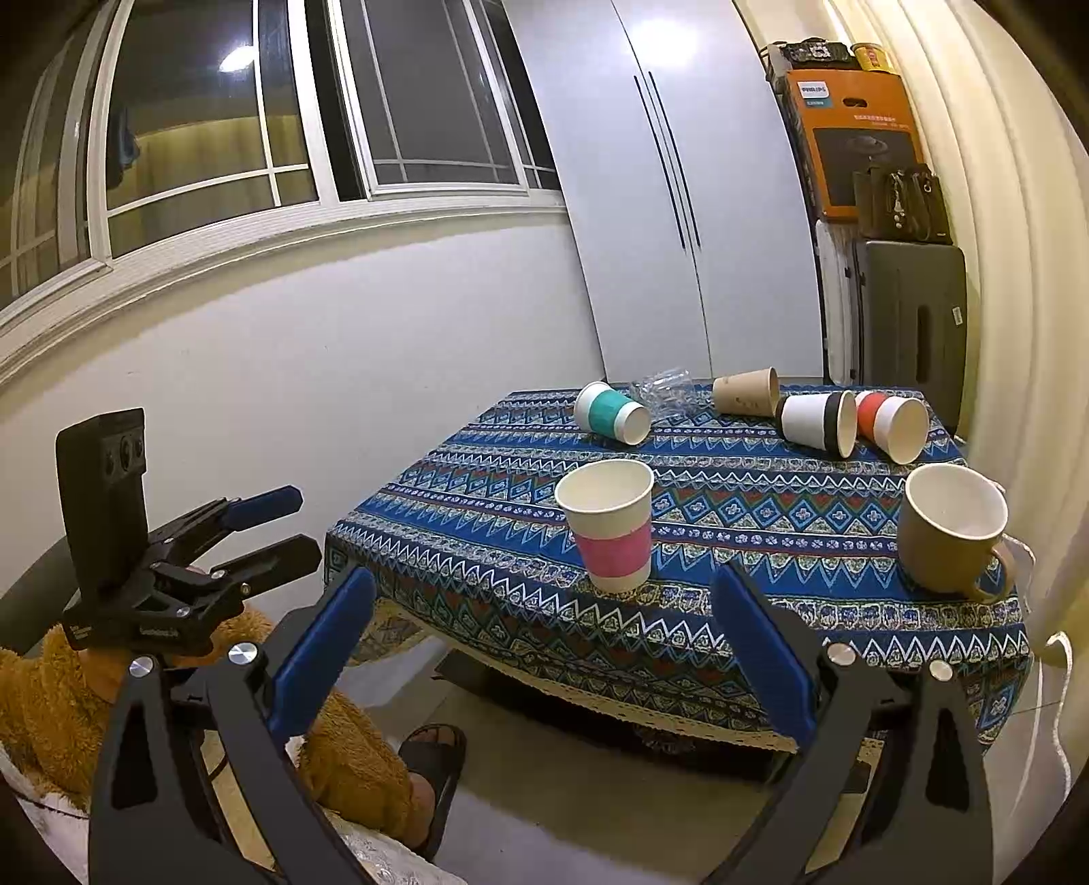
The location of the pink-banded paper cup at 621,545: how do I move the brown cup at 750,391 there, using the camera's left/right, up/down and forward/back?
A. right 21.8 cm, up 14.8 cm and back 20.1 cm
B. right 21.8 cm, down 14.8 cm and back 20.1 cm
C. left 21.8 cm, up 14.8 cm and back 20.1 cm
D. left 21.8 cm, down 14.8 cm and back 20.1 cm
D.
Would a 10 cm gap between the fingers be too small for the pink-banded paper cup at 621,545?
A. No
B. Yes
A.
